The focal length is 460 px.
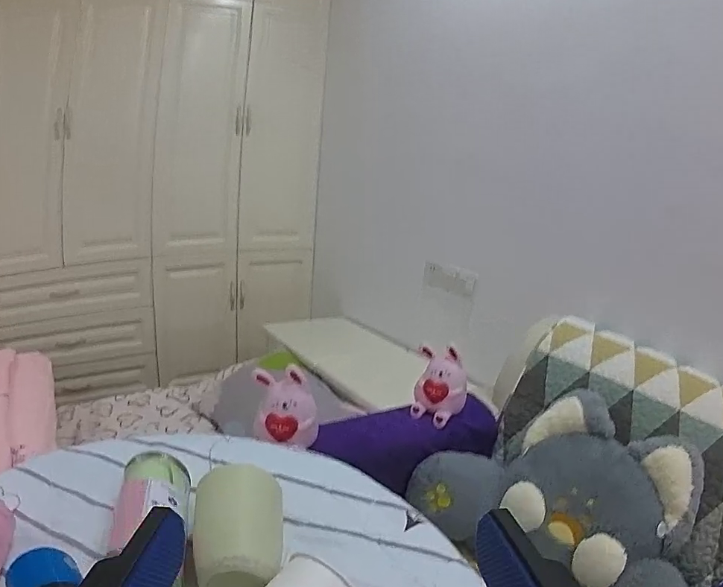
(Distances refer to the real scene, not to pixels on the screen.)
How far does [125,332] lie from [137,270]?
281 mm

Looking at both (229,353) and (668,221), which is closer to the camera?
(668,221)

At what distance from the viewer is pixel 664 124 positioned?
0.85 metres

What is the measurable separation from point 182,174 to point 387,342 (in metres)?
1.12

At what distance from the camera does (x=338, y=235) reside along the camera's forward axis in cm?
207.2

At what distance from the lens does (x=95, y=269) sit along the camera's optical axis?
1.71 metres

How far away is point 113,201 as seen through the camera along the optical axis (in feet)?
5.61

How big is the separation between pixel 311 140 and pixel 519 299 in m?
1.34

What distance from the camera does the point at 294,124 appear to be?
207.9 centimetres

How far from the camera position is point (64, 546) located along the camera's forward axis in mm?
299

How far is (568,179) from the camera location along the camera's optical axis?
109.6cm

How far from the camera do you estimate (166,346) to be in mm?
1941

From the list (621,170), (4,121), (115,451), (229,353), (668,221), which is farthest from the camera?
(229,353)

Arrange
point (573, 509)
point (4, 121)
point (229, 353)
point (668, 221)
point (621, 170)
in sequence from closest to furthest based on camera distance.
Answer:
point (573, 509), point (668, 221), point (621, 170), point (4, 121), point (229, 353)

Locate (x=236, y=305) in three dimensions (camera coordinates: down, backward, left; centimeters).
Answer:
(4.4, -210.2, 57.9)

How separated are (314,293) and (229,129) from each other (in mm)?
899

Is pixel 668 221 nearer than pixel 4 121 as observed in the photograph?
Yes

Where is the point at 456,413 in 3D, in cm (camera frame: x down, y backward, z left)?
(24.8, -93.7, -20.3)

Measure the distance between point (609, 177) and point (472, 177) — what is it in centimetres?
46.9

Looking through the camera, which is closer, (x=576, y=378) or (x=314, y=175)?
(x=576, y=378)

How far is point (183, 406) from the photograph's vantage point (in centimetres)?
144.6

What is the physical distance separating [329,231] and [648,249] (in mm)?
1461

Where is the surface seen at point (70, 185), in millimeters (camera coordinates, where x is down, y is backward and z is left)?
(-508, -1591, 1161)
